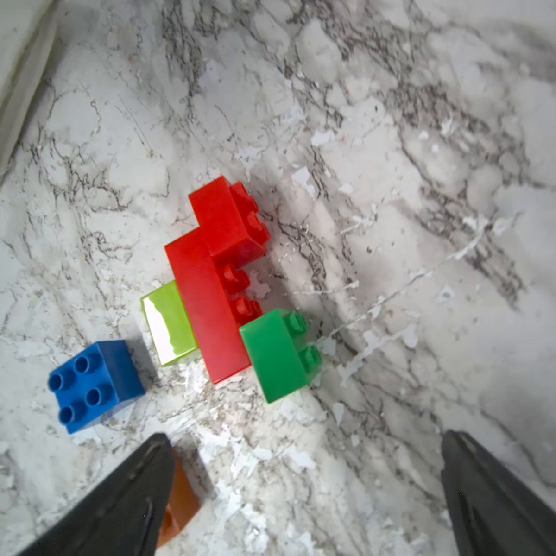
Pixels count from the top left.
Where does the green brick @ (284, 362) sit relative to the end effector, in its frame, along all three axes?
Left: 0.7 cm / up: 0.4 cm / forward: 3.4 cm
